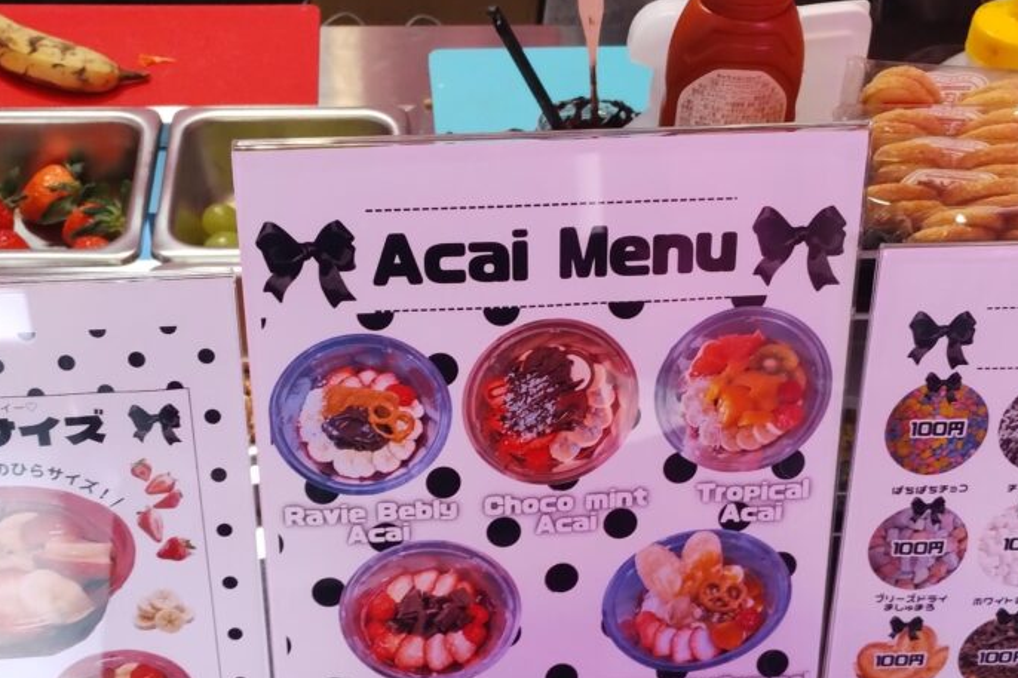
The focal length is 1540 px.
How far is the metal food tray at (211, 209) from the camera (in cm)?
100.1
